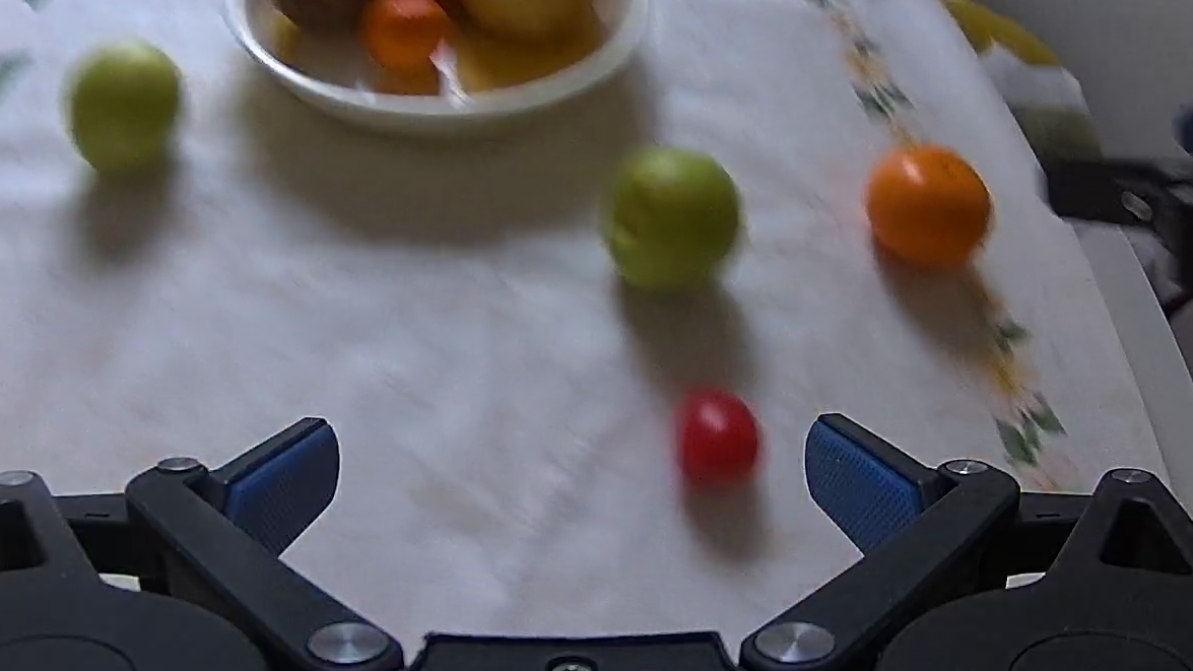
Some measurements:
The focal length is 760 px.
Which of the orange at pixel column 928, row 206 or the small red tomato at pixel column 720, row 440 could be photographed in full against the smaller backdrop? the small red tomato
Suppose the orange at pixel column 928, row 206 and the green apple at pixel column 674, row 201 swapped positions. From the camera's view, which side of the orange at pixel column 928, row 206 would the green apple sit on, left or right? right
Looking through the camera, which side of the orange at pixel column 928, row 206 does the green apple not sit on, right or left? right
